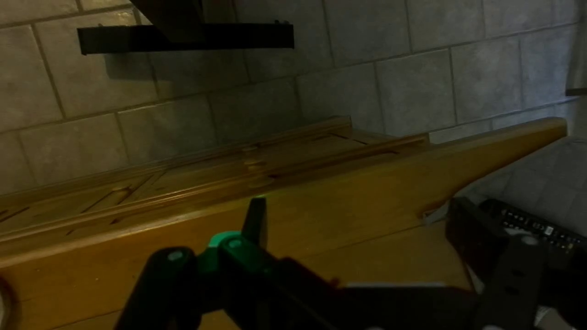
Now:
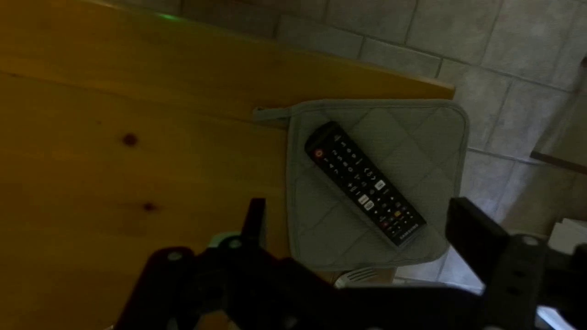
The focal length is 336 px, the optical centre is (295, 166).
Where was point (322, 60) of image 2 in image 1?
[460, 153]
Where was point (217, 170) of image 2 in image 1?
[409, 276]
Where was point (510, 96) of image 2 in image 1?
[523, 51]
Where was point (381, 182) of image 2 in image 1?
[550, 228]
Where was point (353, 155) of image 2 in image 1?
[520, 218]
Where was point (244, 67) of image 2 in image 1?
[403, 188]
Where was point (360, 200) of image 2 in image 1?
hidden
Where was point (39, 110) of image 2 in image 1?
hidden
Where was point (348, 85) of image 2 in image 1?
[486, 162]
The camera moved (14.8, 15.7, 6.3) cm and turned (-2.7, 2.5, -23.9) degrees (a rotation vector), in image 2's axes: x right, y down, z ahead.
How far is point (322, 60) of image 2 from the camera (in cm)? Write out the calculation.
In image 1: (460, 153)
Lens distortion: small
With the camera's turn undone = (460, 153) rotated by (2.7, -2.5, 23.9) degrees = (437, 202)
Parallax in y = 202 - 60 = 142 px
Pixels from centre = 202 - 166 = 36 px
Depth = (focal length * move down - pixels from centre * move ahead) / parallax = (336 * 15.7 - 36 * 6.3) / 142 = (5275.2 - 226.8) / 142 = 5048.4 / 142 = 35.6 cm
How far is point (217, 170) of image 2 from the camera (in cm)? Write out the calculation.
In image 1: (409, 276)
Lens distortion: small
With the camera's turn undone = (409, 276) rotated by (2.7, -2.5, 23.9) degrees = (342, 291)
Parallax in x = 342 - 217 = 125 px
Pixels from centre = 342 - 295 = 47 px
Depth = (focal length * move right - pixels from centre * move ahead) / parallax = (336 * 14.8 - 47 * 6.3) / 125 = (4972.8 - 296.1) / 125 = 4676.7 / 125 = 37.4 cm
